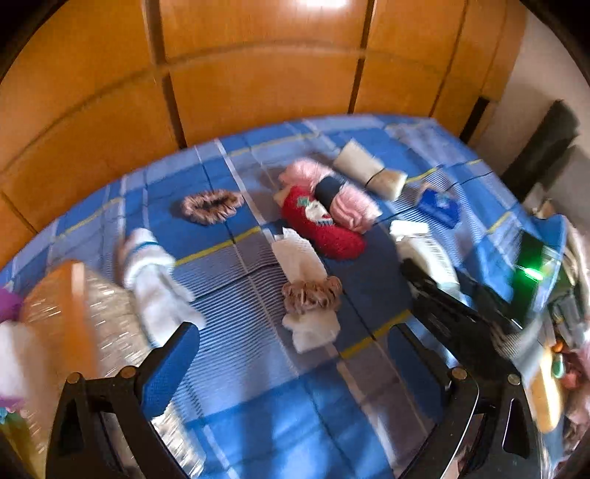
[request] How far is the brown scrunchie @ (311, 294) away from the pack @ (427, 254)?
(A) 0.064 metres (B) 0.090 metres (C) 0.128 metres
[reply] (C) 0.128 metres
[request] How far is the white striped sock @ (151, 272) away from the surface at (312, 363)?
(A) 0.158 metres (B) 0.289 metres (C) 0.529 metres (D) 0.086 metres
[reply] (A) 0.158 metres
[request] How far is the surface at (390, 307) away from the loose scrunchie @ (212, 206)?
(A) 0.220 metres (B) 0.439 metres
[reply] (A) 0.220 metres
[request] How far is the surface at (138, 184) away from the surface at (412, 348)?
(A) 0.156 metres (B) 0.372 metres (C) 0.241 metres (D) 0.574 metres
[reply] (B) 0.372 metres
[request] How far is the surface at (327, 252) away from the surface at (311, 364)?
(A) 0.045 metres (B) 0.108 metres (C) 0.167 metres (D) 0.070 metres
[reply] (B) 0.108 metres
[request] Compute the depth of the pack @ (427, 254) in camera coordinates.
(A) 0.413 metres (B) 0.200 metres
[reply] (B) 0.200 metres
